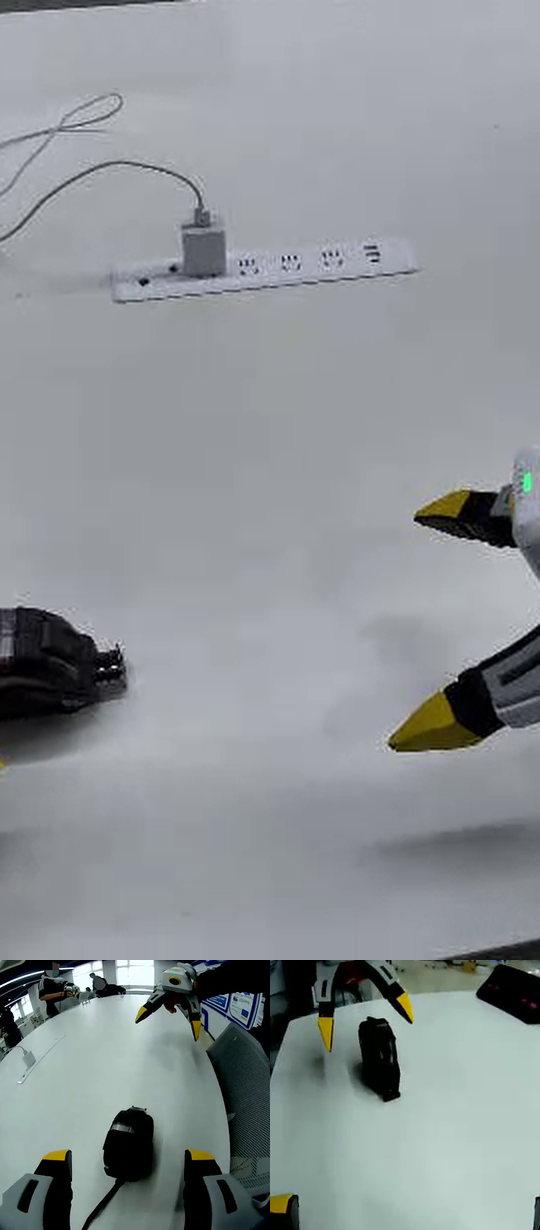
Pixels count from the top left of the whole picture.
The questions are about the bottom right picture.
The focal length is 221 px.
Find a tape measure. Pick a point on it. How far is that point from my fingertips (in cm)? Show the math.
Where the fingertips would meet: pixel (423, 1189), depth ≈ 12.5 cm
Tape measure: pixel (377, 1055), depth ≈ 28.9 cm
Ahead = object depth − fingertip depth = 28.9 − 12.5 = 16.4 cm
Right of the fingertips ≈ -5.6 cm
Down from the fingertips ≈ -10.7 cm
Distance = √(ahead² + right² + down²) = √(16.4² + (-5.6)² + (-10.7)²) = 20.4 cm
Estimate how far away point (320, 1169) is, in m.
0.21
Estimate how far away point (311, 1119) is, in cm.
27.0
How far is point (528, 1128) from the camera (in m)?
0.25
